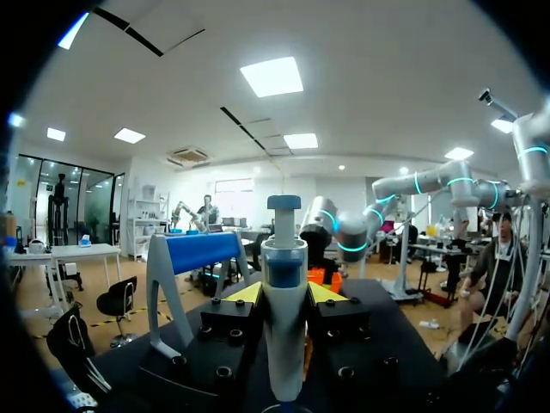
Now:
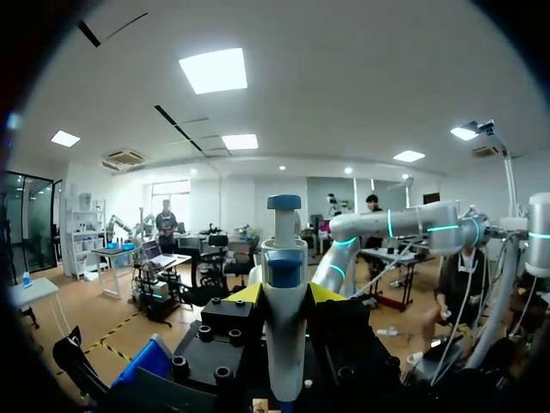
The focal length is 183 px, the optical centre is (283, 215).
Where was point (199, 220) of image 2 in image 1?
[262, 216]
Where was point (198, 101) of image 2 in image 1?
[261, 104]
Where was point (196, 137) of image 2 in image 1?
[260, 136]
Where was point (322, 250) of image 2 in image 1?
[379, 250]
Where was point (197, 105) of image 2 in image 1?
[259, 107]
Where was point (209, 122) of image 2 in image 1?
[271, 122]
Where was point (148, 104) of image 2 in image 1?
[213, 106]
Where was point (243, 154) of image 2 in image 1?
[304, 153]
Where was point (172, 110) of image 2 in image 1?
[236, 111]
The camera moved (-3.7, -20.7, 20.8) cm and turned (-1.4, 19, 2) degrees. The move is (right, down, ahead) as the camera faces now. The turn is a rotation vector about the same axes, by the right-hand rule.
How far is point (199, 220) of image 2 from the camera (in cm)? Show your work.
In image 1: (262, 216)
Lens distortion: too large to triangulate
Depth ≈ 507.7 cm
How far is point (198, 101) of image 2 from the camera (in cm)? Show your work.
In image 1: (261, 104)
Lens distortion: too large to triangulate
Depth ≈ 169.0 cm
